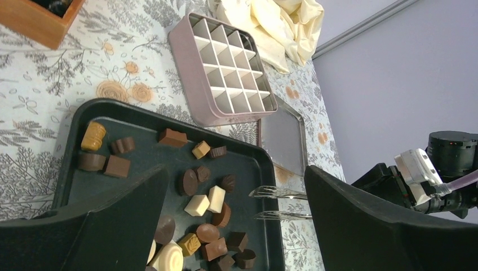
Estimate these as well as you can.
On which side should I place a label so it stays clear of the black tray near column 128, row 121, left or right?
Right

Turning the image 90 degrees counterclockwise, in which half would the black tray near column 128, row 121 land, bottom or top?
Bottom

